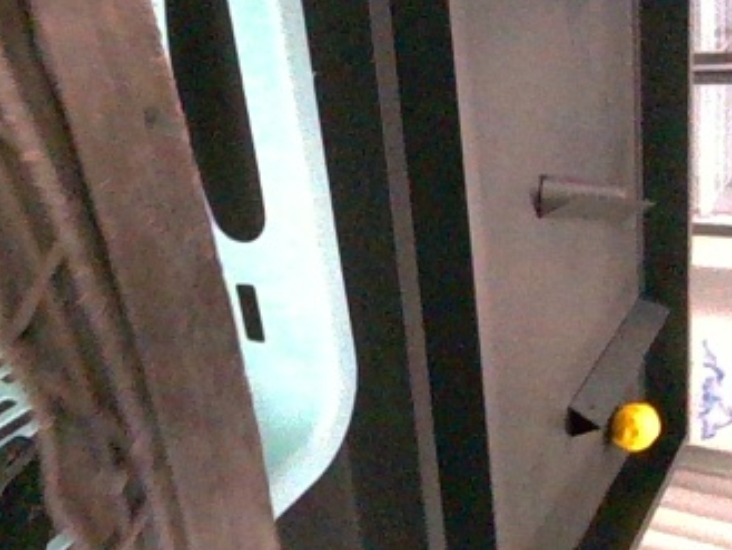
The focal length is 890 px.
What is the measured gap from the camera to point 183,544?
0.339 ft

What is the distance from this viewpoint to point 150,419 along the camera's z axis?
97 millimetres

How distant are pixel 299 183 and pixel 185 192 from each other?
22.3cm

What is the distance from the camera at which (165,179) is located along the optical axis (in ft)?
0.314

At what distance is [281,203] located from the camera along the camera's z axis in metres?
0.325

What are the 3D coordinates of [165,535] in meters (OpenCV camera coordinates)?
(-0.023, 0.030, 0.102)

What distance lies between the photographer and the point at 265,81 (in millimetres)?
307

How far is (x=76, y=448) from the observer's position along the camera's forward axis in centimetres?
9.6

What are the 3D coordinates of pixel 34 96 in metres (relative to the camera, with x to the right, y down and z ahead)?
(-0.033, -0.018, 0.086)

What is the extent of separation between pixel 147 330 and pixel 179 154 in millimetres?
19

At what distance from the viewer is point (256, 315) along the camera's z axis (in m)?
0.349

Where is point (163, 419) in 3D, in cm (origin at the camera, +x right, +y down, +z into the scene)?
(-2.3, 1.6, 9.8)

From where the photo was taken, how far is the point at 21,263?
0.089 m

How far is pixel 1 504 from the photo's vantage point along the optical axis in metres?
0.083
